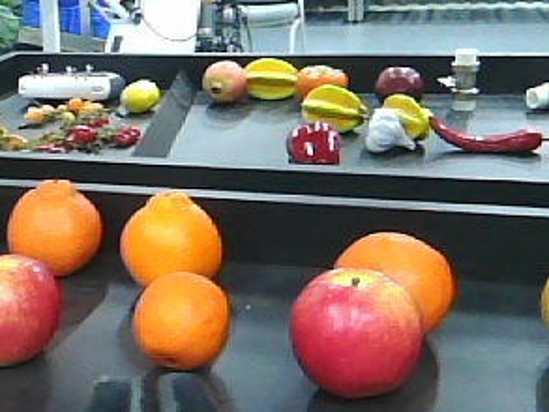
In this photo, of the spot at pixel (400, 293) and the spot at pixel (486, 102), the more distant one is the spot at pixel (486, 102).
In this photo, of the spot at pixel (141, 347) and the spot at pixel (163, 38), the more distant one is the spot at pixel (163, 38).
Along the camera's viewing axis, the spot at pixel (261, 122) is one hundred fifty-two centimetres out.
From the lens, the spot at pixel (77, 117) is about one hundred fifty-four centimetres away.
